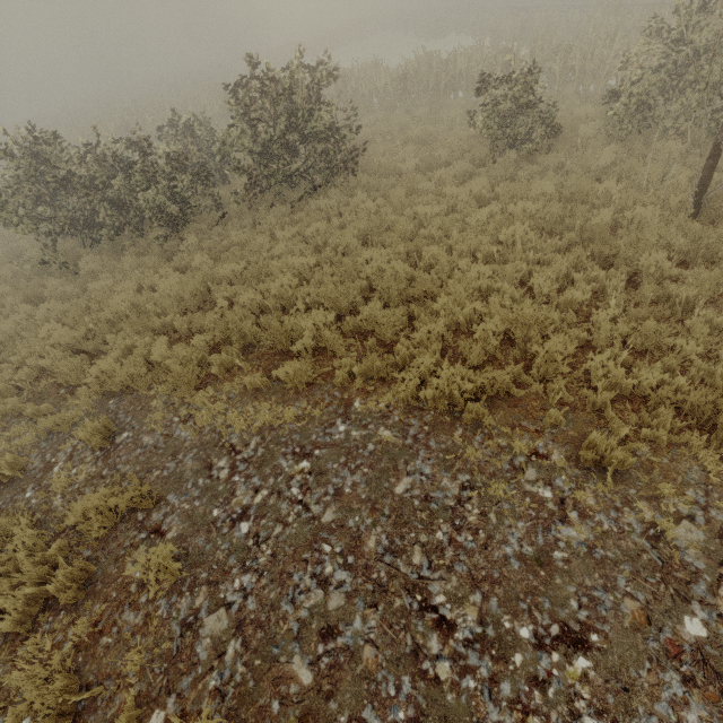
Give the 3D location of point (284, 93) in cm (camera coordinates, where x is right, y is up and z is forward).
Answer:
(-203, 702, 946)

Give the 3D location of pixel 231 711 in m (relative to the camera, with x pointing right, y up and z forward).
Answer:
(-1.22, -3.27, 3.38)

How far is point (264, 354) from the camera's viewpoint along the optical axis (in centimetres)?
686

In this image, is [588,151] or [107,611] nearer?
[107,611]

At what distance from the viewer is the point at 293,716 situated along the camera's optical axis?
3.28m

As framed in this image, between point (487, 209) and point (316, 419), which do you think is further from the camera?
point (487, 209)

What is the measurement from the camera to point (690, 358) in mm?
4918

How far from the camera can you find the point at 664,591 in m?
3.39

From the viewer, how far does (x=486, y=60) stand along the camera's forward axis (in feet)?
52.9

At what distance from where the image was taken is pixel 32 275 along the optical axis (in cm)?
1113

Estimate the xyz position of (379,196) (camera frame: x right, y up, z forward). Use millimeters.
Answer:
(504, 4768, 10414)

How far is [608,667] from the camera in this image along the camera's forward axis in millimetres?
3115

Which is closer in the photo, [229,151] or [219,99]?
[229,151]

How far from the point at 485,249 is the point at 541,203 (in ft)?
5.30

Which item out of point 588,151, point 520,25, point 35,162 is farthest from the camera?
point 520,25

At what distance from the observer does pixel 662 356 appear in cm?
516

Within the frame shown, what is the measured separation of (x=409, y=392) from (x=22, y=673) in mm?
5351

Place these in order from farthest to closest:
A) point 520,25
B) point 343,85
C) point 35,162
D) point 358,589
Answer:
1. point 520,25
2. point 343,85
3. point 35,162
4. point 358,589

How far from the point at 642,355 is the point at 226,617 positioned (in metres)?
6.38

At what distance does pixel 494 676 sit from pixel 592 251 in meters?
6.58

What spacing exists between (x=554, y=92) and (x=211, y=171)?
44.1 feet

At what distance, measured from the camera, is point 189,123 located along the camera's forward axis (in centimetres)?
1278
